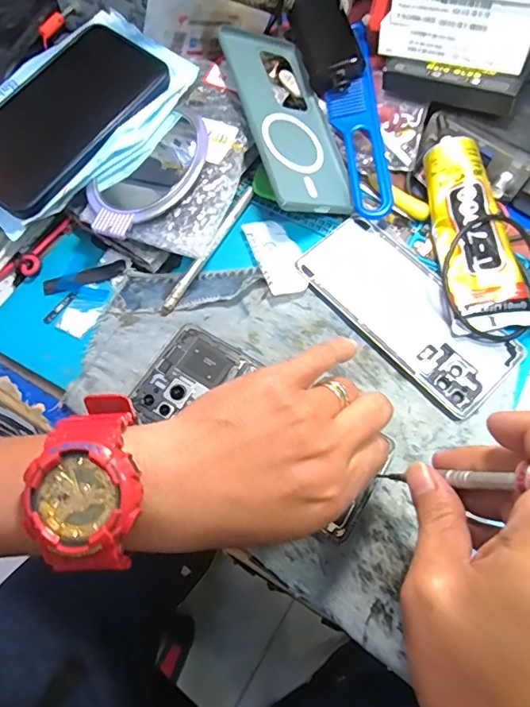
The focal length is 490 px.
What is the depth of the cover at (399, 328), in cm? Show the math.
Edge pixels: (322, 240), (495, 389)
Physical span across the line of sight ~ 16.3 cm
Apparent span = sqrt((495 - 322)**2 + (389 - 240)**2) = 228 px
Depth = focal length * physical span / apparent span = 490 * 16.3 / 228 = 35.0 cm
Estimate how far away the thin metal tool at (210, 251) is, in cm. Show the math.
Edge pixels: (252, 188), (162, 314)
Physical span across the line of sight ~ 11.6 cm
Apparent span = sqrt((252 - 162)**2 + (314 - 188)**2) = 155 px
Depth = focal length * physical span / apparent span = 490 * 11.6 / 155 = 36.7 cm
